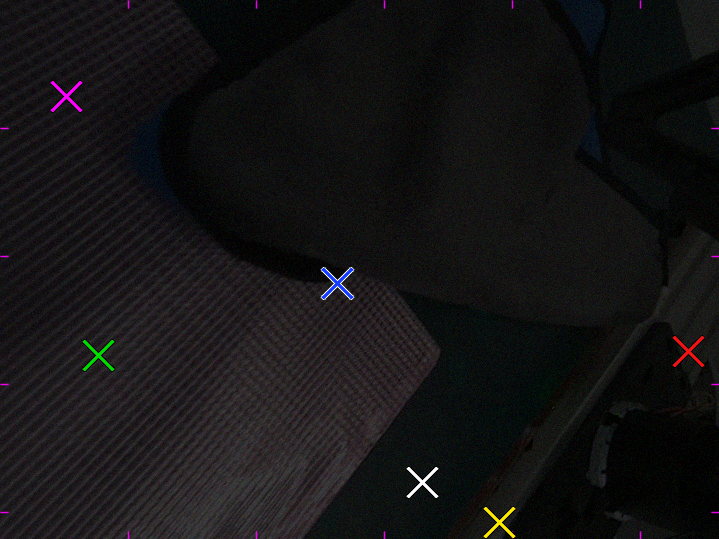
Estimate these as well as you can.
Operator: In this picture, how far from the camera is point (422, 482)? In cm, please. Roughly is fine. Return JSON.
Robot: {"value_cm": 24}
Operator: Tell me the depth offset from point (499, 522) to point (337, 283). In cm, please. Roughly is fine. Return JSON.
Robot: {"value_cm": -4}
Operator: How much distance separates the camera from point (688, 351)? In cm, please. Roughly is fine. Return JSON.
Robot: {"value_cm": 36}
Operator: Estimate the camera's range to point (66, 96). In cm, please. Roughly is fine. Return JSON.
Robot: {"value_cm": 19}
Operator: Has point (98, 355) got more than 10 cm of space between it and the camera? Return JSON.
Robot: {"value": true}
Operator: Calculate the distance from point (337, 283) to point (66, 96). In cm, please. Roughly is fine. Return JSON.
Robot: {"value_cm": 10}
